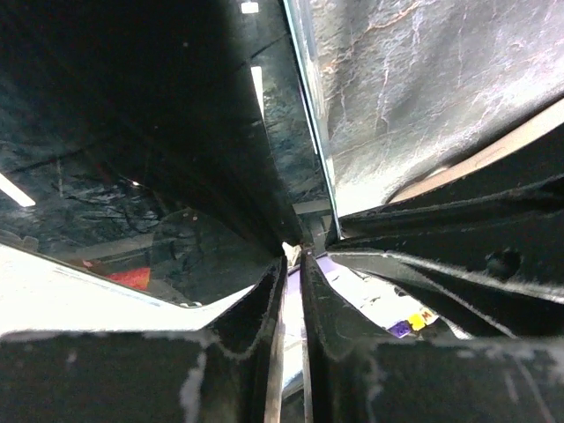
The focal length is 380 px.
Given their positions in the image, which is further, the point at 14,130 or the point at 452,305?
the point at 452,305

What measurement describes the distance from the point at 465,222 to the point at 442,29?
0.181ft

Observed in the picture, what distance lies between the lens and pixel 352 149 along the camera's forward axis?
136mm

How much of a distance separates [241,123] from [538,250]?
0.074 meters

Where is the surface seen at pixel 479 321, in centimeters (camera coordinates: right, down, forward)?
(6.7, 3.7, 12.6)

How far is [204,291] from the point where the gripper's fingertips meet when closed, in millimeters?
41

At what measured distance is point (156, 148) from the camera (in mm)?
87

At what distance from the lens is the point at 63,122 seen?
7.2 cm

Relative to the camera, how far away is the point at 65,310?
0.429 feet

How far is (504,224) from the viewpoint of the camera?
0.093m

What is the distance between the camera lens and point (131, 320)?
160 mm

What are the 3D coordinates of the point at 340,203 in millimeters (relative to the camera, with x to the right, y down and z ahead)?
(26, -4, 169)

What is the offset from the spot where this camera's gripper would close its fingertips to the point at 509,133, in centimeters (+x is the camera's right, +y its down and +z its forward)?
(11.9, -6.1, 5.1)

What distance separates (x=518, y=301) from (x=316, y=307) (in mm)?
62

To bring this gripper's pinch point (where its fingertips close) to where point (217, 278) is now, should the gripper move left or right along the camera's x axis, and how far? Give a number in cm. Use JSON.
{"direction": "left", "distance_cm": 3.0}

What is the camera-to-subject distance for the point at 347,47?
0.309 ft

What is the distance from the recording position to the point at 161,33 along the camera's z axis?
6.8cm

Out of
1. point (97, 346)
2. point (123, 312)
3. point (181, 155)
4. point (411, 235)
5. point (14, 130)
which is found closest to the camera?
point (97, 346)

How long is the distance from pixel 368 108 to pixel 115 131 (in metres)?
0.076

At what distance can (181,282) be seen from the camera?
5.78 inches

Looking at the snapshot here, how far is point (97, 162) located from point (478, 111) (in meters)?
0.152

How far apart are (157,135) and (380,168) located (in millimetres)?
102

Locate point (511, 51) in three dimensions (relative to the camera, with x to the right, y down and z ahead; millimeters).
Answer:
(83, -58, 133)

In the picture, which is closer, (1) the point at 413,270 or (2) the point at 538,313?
(2) the point at 538,313

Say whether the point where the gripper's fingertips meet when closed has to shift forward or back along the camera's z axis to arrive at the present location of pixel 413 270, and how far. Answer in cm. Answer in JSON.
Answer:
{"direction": "back", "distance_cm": 1.8}

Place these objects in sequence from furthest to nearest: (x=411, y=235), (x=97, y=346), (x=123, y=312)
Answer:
(x=123, y=312) > (x=411, y=235) > (x=97, y=346)

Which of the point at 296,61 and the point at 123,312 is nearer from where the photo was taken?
the point at 296,61
